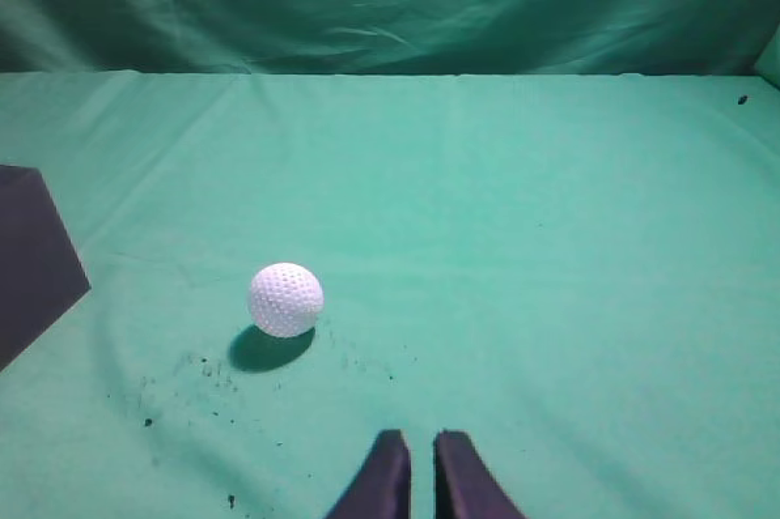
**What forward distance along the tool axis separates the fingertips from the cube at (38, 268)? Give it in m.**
Approximately 0.230 m.

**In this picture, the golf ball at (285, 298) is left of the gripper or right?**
left

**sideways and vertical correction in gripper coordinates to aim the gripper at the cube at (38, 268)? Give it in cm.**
The in-plane displacement from the gripper axis to the cube at (38, 268) amounts to 20.0 cm to the left and 6.1 cm down.

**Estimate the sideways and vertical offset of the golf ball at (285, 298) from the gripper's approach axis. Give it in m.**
It's 0.062 m to the left and 0.065 m down.

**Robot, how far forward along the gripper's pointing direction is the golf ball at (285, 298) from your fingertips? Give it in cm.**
19.5 cm in the pointing direction.

